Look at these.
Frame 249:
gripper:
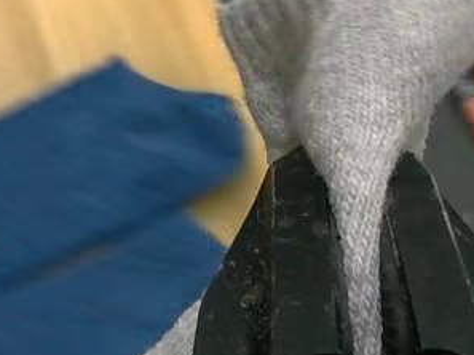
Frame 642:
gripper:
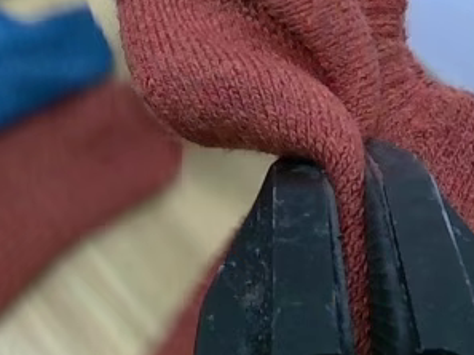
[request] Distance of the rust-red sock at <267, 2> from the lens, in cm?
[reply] 9.7 cm
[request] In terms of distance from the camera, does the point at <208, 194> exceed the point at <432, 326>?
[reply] yes
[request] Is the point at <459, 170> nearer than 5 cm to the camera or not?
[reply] no
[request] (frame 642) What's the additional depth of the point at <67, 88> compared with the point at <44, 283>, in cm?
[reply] 4.6 cm
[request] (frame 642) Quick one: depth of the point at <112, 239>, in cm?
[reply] 26.6 cm
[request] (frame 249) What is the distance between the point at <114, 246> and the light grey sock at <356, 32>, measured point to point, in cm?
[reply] 20.9 cm
